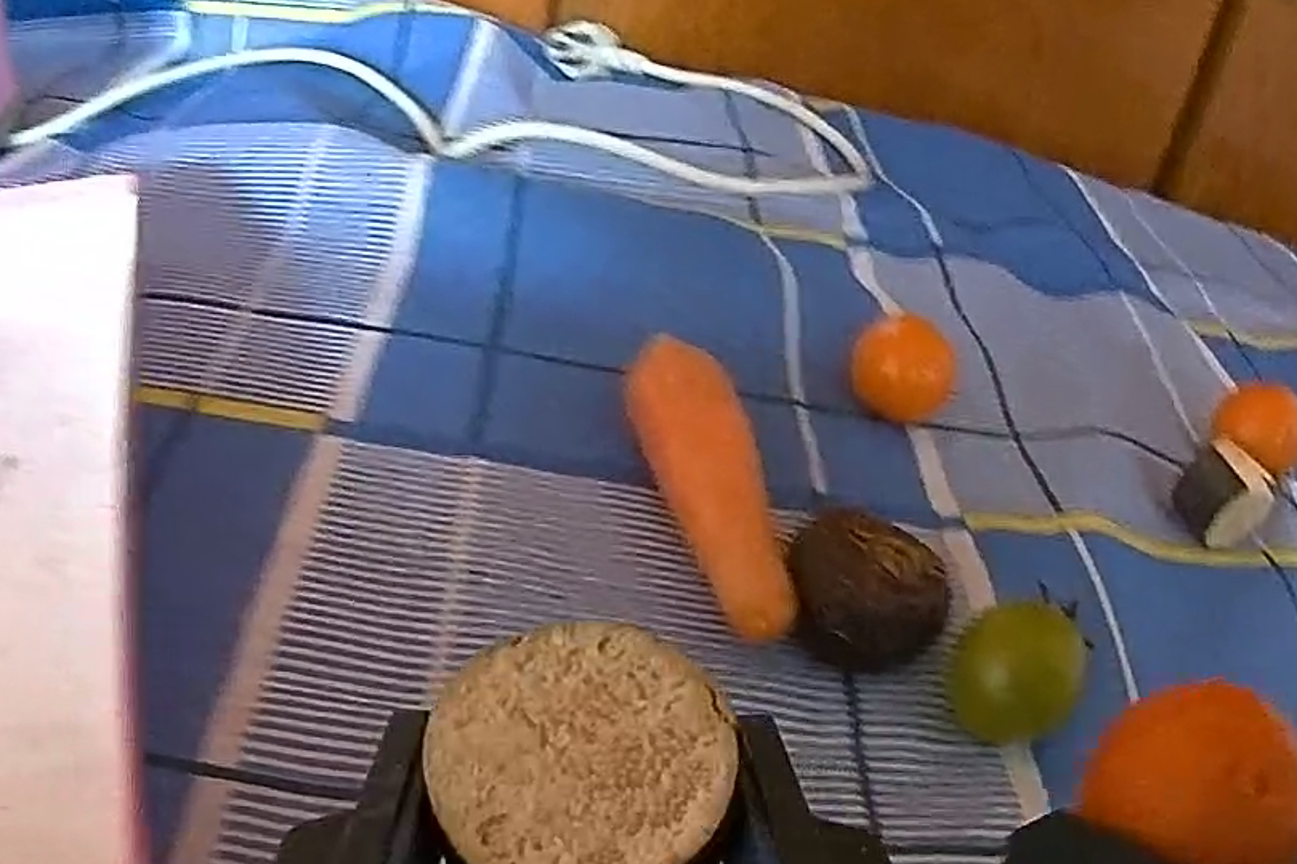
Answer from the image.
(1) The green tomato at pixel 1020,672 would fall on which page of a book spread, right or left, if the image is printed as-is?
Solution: right
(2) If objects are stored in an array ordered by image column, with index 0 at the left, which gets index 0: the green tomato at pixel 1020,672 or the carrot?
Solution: the carrot
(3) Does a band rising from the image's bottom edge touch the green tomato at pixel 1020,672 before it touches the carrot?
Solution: yes
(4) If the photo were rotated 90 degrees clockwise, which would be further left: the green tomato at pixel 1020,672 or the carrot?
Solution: the green tomato
